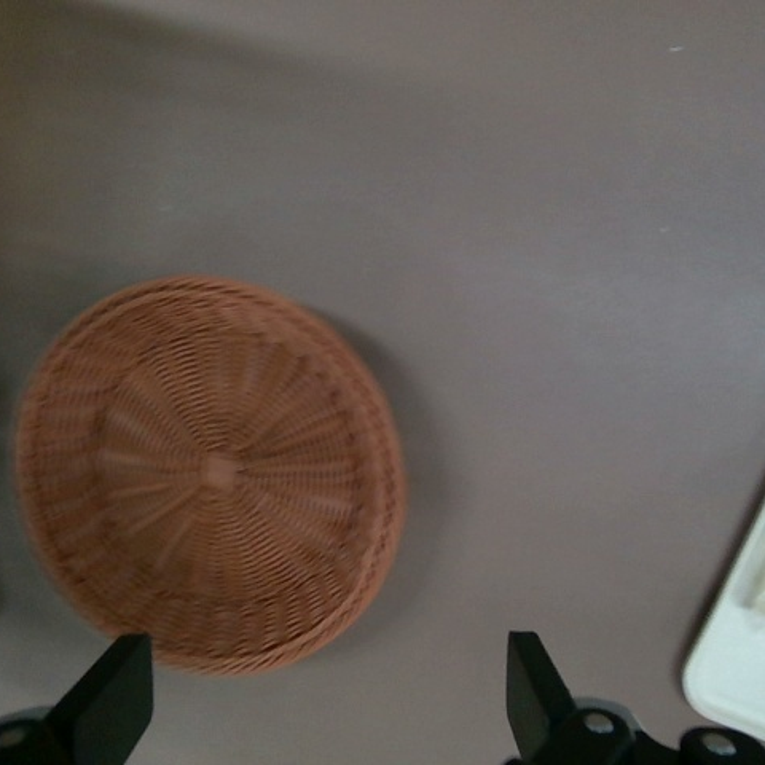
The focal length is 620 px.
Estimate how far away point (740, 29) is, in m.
0.414
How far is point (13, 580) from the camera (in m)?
0.531
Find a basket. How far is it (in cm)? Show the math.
Location: (211, 474)
Endpoints: (210, 278), (210, 671)
Apparent size = 671 - 278 = 393 px
True size ≈ 28.9 cm
Depth = focal length · true size / apparent size = 620 · 28.9 / 393 = 45.6 cm
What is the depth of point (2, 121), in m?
0.481
